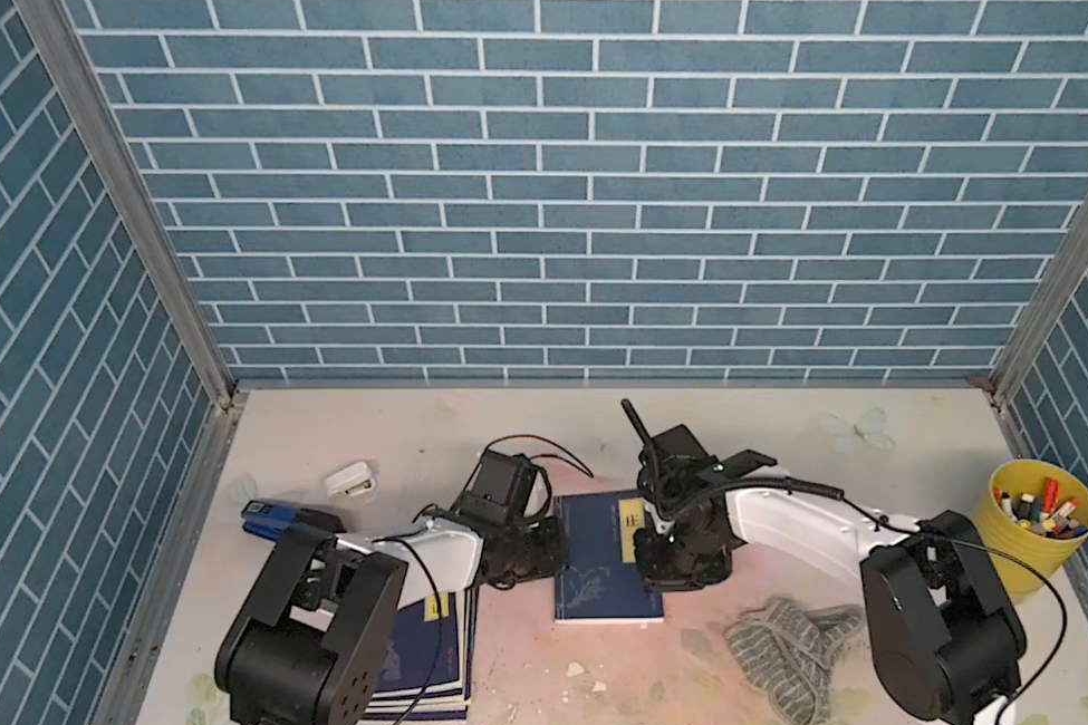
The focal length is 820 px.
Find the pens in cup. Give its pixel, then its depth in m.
(1043, 514), 0.960 m
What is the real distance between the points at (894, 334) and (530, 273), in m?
0.543
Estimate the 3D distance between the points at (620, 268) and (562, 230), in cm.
9.5
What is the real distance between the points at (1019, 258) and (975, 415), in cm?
23.8
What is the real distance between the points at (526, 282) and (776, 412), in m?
0.414
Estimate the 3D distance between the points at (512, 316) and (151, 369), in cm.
48.5
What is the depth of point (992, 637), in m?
0.588
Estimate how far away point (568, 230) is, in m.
1.073
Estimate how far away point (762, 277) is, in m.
1.125
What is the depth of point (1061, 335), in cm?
114.8
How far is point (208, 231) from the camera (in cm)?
106.5
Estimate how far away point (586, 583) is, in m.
1.006
